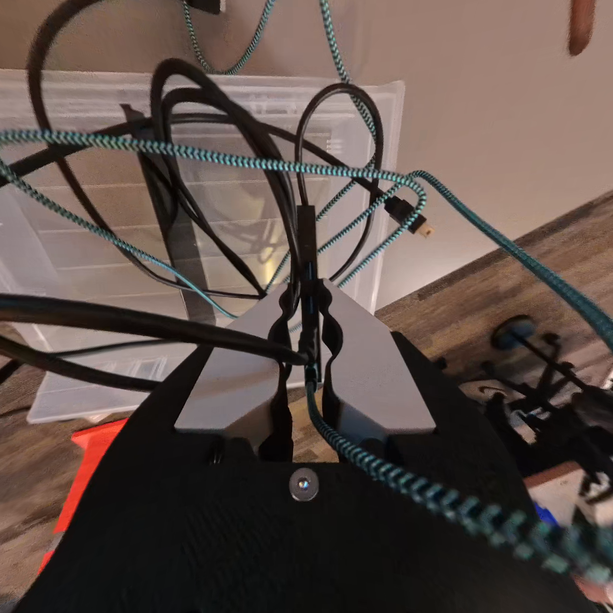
Prompt: If I'm looking through this camera, how far away is the spot at pixel [595, 297]? Give it in centimeters.
Response: 142.8 centimeters

Prompt: I'd like to know which is nearer the camera: the spot at pixel [39, 378] or the spot at pixel [220, 27].
Response: the spot at pixel [220, 27]

Prompt: Of the two, the spot at pixel [58, 345] and the spot at pixel [68, 141], which is closest to the camera?
Response: the spot at pixel [68, 141]

Prompt: Distance of the spot at pixel [404, 118] from the lens? Give it in centimeters.
Response: 22.7 centimeters

Prompt: How far is the spot at pixel [383, 436] from where the picture was taken? Give it in centimeters.
Response: 6.3 centimeters

